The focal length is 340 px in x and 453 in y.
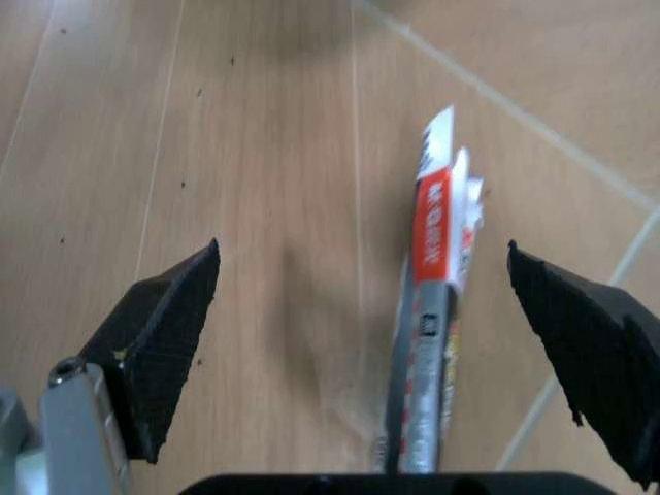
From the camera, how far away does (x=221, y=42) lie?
0.881ft

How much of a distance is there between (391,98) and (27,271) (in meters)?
0.291

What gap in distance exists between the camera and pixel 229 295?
20.7cm

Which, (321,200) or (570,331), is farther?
(321,200)

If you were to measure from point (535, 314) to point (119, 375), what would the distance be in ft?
0.385

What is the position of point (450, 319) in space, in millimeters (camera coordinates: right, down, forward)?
(54, 23, 143)

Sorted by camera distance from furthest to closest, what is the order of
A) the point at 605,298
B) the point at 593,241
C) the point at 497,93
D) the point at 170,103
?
the point at 170,103 → the point at 497,93 → the point at 593,241 → the point at 605,298

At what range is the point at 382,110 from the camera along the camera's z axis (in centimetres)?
21.5

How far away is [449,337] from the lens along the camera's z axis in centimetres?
14.2

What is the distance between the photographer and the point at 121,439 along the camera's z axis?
6.8cm

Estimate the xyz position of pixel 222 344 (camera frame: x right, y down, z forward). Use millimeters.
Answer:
(-62, 43, 199)

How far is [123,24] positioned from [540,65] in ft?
1.137

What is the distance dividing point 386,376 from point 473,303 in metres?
0.054

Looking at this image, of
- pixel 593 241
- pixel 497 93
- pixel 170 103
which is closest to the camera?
pixel 593 241

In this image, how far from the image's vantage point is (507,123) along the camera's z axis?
19.3 centimetres

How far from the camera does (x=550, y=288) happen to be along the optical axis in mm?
99

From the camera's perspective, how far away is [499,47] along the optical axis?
0.208 meters

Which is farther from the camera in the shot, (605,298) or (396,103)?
(396,103)

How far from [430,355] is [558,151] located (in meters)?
0.121

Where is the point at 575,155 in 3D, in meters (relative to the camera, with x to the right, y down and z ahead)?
(0.138, -0.039, 0.179)

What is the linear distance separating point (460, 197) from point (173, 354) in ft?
0.413

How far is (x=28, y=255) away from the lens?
10.16 inches
